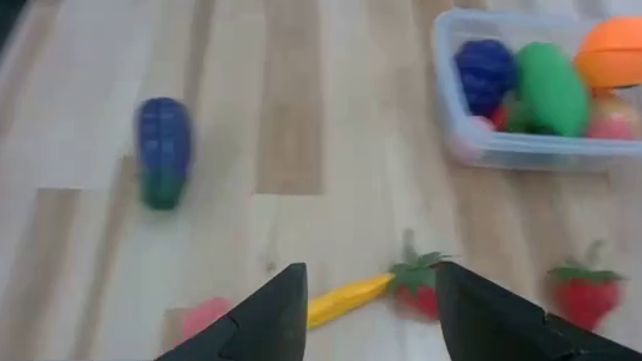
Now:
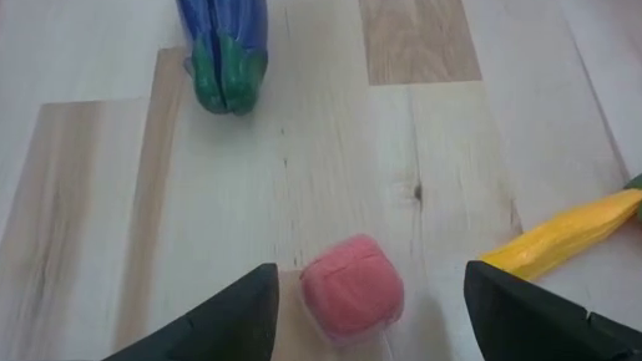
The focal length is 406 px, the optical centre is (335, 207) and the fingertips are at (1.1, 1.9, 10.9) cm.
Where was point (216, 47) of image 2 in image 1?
[157, 171]
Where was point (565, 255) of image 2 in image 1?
[341, 310]
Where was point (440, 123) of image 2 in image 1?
[293, 222]
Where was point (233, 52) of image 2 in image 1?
[167, 174]
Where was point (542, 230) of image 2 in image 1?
[331, 295]
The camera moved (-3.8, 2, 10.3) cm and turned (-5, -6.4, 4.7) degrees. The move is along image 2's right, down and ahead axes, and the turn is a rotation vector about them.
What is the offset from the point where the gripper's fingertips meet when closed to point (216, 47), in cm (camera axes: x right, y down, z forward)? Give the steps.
Same point in image 1: (157, 171)
Lens distortion: small
Corrected for the turn = (157, 171) rotated by (5, 6.4, -4.7) degrees = (204, 150)
Shift in y = 150 − 47 = 103 px
Pixels from centre = 150 − 207 = -57 px
Depth = (focal length × move down − pixels from centre × move ahead) / shift = (406 × 2 − (-57) × 10.3) / 103 = (812 − (-587.1)) / 103 = 1399.1 / 103 = 13.6 cm
Right of the camera = (x − centre x) × depth / focal length = (216 − 335) × 13.6 / 406 = -4.0 cm
Down from the camera = (y − centre y) × depth / focal length = (47 − 207) × 13.6 / 406 = -5.4 cm
From the fingertips = (right, down, depth) − fingertips = (-4.0, -5.4, 13.6) − (1.1, 1.9, 10.9) = (-5.1, -7.3, 2.7) cm
Between the fingers? no
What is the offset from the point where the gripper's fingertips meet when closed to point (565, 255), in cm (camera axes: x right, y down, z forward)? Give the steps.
Same point in image 1: (341, 310)
Lens distortion: small
Corrected for the turn = (341, 310) rotated by (5, 6.4, -4.7) degrees = (393, 271)
Shift in x = 393 − 565 = -172 px
Pixels from centre = 393 − 335 = 58 px
Depth = (focal length × move right − pixels from centre × move ahead) / shift = (406 × (-3.8) − 58 × 10.3) / (-172) = (-1542.8 − 597.4) / (-172) = -2140.2 / (-172) = 12.4 cm
Right of the camera = (x − centre x) × depth / focal length = (565 − 335) × 12.4 / 406 = 7.0 cm
Down from the camera = (y − centre y) × depth / focal length = (255 − 207) × 12.4 / 406 = 1.5 cm
From the fingertips = (right, down, depth) − fingertips = (7.0, 1.5, 12.4) − (1.1, 1.9, 10.9) = (5.9, -0.4, 1.5) cm
Between the fingers? no
